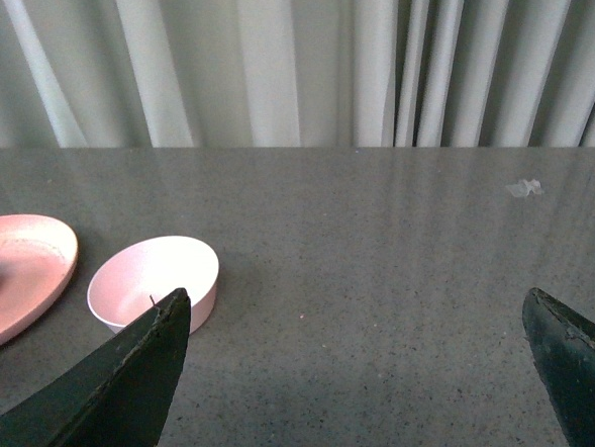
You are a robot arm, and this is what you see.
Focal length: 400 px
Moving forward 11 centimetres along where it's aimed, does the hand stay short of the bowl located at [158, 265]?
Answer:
yep
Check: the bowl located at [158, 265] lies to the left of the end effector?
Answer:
yep
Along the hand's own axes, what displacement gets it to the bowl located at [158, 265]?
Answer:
18.5 centimetres left / 19.5 centimetres down / 26.2 centimetres forward
